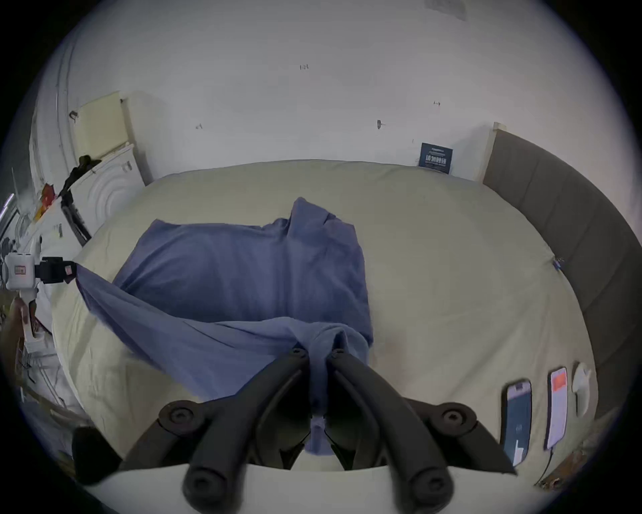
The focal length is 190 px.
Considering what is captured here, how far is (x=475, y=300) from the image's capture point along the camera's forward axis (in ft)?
0.83

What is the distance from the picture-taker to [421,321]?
0.799ft

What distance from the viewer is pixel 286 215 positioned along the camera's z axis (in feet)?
1.47

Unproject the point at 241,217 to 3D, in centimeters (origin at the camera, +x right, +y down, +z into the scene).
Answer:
(-20.3, -10.2, 45.3)

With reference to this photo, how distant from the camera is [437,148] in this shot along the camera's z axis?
0.72m

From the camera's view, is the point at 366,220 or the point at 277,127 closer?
the point at 366,220

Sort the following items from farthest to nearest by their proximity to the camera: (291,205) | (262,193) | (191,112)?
1. (191,112)
2. (262,193)
3. (291,205)

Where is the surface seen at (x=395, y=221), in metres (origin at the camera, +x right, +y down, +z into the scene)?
(0.174, -0.084, 0.420)

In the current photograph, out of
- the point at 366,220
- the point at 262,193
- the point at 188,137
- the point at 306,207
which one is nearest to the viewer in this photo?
the point at 306,207

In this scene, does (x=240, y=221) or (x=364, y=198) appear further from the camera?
(x=364, y=198)

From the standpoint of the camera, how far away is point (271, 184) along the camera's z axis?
2.002ft

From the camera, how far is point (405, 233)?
385mm

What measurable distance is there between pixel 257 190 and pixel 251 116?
0.54 meters

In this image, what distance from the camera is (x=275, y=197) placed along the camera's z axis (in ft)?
1.72

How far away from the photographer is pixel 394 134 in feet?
2.39

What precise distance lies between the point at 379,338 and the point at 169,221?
0.66 m

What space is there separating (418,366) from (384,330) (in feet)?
0.23

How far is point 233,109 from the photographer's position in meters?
0.71

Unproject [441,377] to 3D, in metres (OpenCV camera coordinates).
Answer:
(0.157, 0.157, 0.183)

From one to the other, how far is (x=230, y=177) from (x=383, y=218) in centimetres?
66.5

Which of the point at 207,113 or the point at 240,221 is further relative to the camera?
the point at 207,113

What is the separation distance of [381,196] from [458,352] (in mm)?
442

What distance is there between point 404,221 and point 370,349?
31.5 cm
